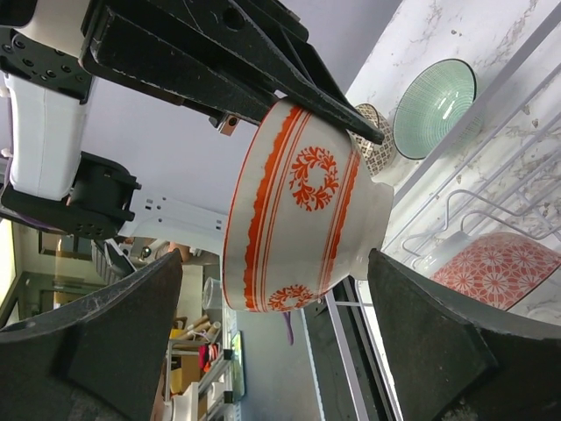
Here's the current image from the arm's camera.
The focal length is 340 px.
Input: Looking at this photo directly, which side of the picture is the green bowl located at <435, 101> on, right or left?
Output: right
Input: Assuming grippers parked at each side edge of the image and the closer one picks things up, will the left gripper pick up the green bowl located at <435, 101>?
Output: no
